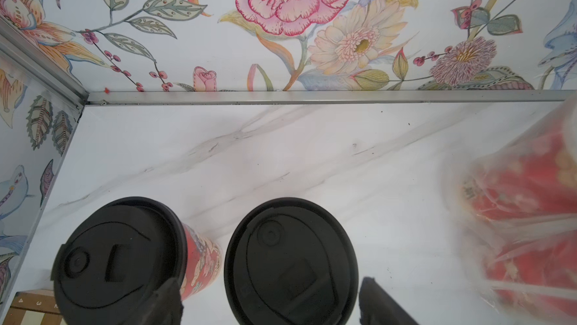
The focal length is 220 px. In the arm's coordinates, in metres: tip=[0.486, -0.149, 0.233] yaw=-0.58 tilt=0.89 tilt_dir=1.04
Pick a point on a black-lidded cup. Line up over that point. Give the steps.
Black-lidded cup: at (290, 274)
Spot straight below the gripper: (274, 285)
Error right in the image: about 0.011 m
Error up in the image: about 0.006 m
Image right, in the arm's axes = (cos(yaw), sin(yaw)) = (cos(-0.58), sin(-0.58)) = (0.836, -0.548)
Image up, in the arm's axes = (-sin(yaw), cos(yaw)) = (0.548, 0.836)
Move = error right * image right + error up * image up = 0.011 * (0.836, -0.548) + 0.006 * (0.548, 0.836) = (0.012, -0.001) m
New position = tip + move = (0.486, -0.149) + (0.012, -0.001) = (0.498, -0.150) m
Distance to move = sqrt(0.012^2 + (-0.001)^2) = 0.012 m
Lined up before moving (within 0.02 m)? 0.012 < 0.02, so yes
